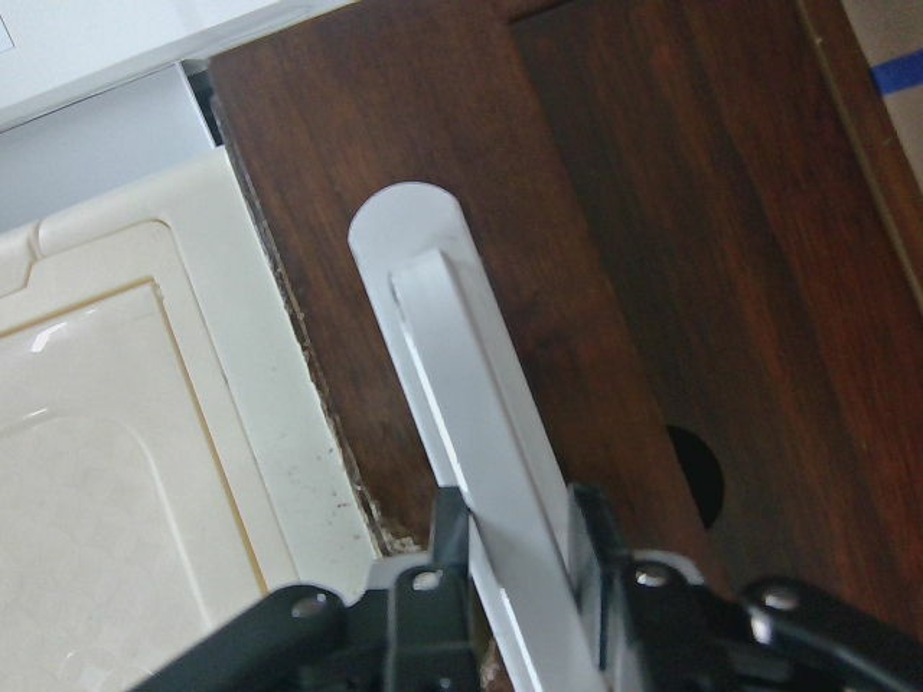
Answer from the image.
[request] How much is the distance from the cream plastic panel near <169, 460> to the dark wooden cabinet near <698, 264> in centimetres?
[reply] It's about 18.3 centimetres.
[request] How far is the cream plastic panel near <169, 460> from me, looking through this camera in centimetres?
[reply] About 22.1 centimetres.
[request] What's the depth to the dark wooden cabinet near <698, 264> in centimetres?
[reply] Looks like 21.4 centimetres.
